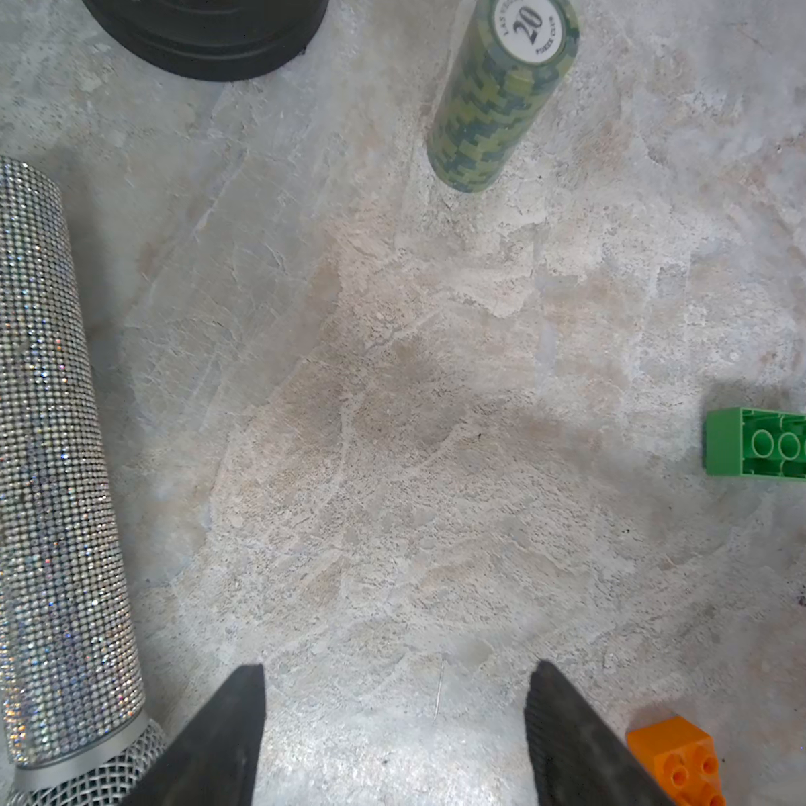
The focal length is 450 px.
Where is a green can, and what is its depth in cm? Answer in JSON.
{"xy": [515, 60], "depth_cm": 15.6}
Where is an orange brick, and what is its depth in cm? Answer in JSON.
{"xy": [672, 748], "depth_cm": 20.0}
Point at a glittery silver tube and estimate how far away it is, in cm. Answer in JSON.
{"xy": [76, 723], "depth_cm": 13.7}
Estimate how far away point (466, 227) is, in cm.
21.9
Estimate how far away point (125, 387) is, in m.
0.185
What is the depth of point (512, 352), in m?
0.218
